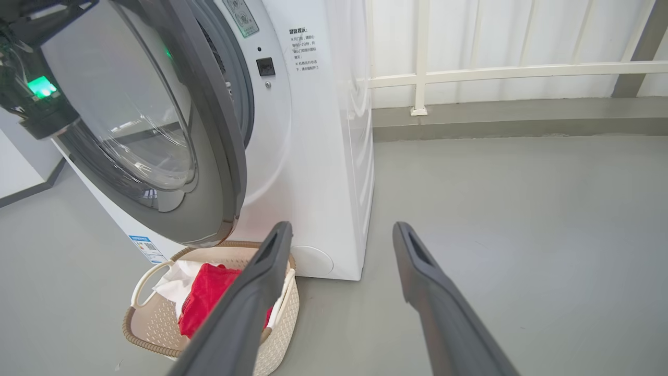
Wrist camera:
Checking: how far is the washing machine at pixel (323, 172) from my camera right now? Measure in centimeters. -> 41.0 cm from the camera.
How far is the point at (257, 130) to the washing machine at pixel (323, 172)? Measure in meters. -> approx 0.126 m
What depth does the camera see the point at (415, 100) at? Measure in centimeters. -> I'd estimate 116.5 cm.
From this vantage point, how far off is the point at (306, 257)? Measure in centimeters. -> 55.4 cm, roughly.
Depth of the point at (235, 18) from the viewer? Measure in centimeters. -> I'd estimate 31.4 cm.
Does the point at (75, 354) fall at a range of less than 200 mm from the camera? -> no
